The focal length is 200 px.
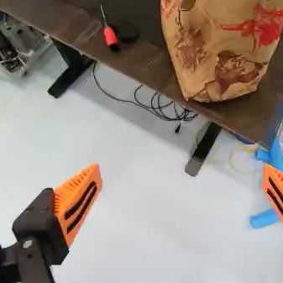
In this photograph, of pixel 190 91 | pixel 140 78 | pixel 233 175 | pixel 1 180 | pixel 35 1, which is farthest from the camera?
pixel 1 180

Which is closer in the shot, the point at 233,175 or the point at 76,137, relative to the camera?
the point at 233,175

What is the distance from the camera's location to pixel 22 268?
0.110 metres

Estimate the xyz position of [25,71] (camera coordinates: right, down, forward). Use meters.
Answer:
(-0.670, -0.420, 1.312)

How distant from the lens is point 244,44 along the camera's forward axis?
0.257 meters

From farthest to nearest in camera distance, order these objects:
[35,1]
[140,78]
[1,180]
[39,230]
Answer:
1. [1,180]
2. [35,1]
3. [140,78]
4. [39,230]

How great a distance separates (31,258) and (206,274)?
0.984 metres

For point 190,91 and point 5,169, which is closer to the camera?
point 190,91

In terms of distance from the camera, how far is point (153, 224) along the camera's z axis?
96.5 centimetres

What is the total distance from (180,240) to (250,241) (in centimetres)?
33.1

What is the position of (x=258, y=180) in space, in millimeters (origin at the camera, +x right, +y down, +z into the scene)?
(616, 210, 975)

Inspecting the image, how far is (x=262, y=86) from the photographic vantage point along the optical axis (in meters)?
0.447

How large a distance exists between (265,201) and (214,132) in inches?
17.32

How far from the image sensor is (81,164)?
3.605 feet

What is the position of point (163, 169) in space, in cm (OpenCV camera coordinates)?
(11.7, 14.5, 104.7)

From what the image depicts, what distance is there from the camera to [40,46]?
4.158ft

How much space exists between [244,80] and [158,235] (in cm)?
83.2

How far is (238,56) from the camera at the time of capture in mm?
283

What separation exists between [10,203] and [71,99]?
582 millimetres

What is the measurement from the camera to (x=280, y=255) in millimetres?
855

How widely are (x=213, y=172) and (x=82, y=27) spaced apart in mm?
847

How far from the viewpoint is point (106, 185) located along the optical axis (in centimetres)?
105.2
